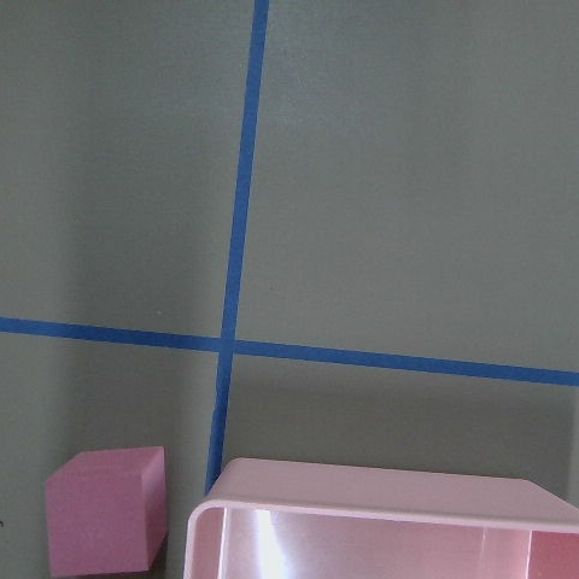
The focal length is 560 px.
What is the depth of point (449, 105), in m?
0.398
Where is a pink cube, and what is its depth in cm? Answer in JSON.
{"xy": [107, 508], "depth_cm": 33.8}
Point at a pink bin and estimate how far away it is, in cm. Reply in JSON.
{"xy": [386, 518], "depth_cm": 29.8}
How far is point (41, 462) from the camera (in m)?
0.399
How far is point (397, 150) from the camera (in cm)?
39.8
